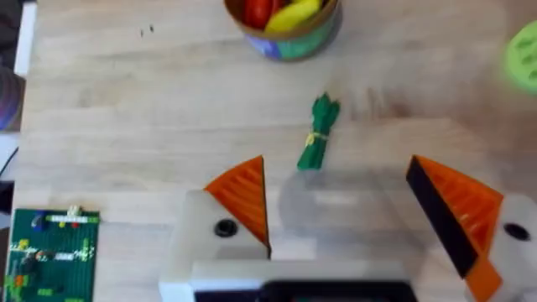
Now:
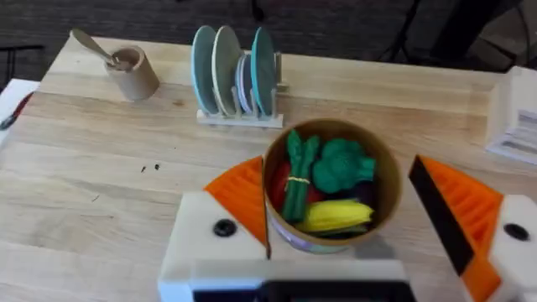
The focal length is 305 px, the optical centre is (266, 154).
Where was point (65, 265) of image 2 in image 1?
[107, 116]
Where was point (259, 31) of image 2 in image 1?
out of view
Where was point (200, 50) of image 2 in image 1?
out of view
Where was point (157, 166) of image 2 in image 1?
[151, 28]
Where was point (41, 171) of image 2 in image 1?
[67, 55]
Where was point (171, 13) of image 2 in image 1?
out of view
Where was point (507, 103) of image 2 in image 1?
out of view
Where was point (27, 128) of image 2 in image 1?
[44, 25]
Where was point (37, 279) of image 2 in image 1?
[93, 129]
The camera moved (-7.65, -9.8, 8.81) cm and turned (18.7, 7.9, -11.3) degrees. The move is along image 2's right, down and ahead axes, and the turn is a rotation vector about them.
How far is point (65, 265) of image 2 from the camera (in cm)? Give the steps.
Same point in image 1: (107, 116)
Lens distortion: small
Without the rotation = (107, 116) rotated by (-18.7, -7.9, 11.3) degrees = (52, 179)
Disparity in y = 179 - 265 = -86 px
Pixels from centre = 179 - 154 = 25 px
Depth = (focal length * move down - pixels from centre * move ahead) / disparity = (305 * (-9.8) - 25 * 8.81) / (-86) = (-2989 - 220.25) / (-86) = -3209.25 / (-86) = 37.3 cm
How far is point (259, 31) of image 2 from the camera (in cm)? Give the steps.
Same point in image 1: out of view, so can't triangulate
Depth by eye ~ 37.7 cm
